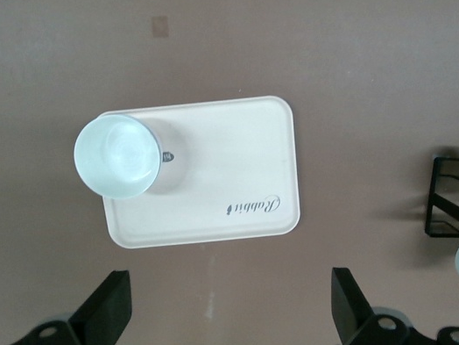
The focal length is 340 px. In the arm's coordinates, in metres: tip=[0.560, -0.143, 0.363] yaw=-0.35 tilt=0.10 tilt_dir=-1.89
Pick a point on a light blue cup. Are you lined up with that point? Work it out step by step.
Light blue cup: pixel (117, 152)
Where the gripper would land: (246, 142)
Error right in the picture ≈ -0.193 m
Error up in the picture ≈ -0.009 m
Picture right, in the arm's axes = (cos(yaw), sin(yaw)) = (cos(-0.35), sin(-0.35)) = (0.939, -0.343)
Picture up, in the arm's axes = (-sin(yaw), cos(yaw)) = (0.343, 0.939)
Move = error right × picture right + error up × picture up = -0.193 × (0.939, -0.343) + (-0.009) × (0.343, 0.939) = (-0.184, 0.058) m
New position = tip + move = (0.560, -0.143) + (-0.184, 0.058) = (0.376, -0.085) m
Distance to move = √((-0.184)² + 0.058²) = 0.193 m
Lined up (within 0.02 m)? 0.193 ≥ 0.02, so no
